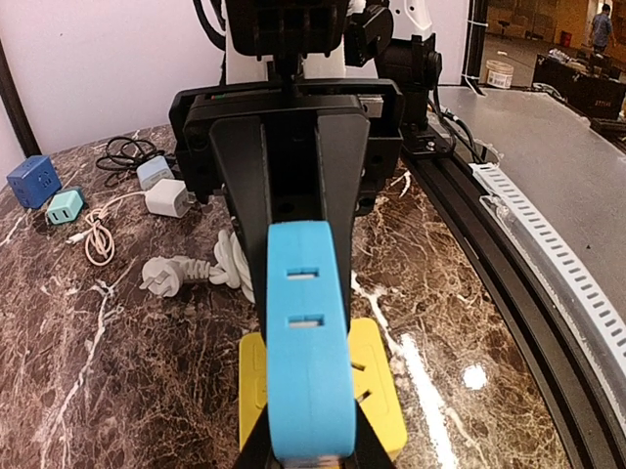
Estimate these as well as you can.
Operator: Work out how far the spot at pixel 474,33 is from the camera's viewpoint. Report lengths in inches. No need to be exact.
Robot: 22
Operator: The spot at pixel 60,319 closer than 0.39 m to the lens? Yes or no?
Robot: Yes.
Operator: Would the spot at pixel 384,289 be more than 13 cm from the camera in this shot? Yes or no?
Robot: Yes.
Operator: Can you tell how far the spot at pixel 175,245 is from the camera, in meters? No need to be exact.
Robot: 0.31
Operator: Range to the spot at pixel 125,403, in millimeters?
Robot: 195
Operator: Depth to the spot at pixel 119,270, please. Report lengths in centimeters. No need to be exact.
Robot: 29
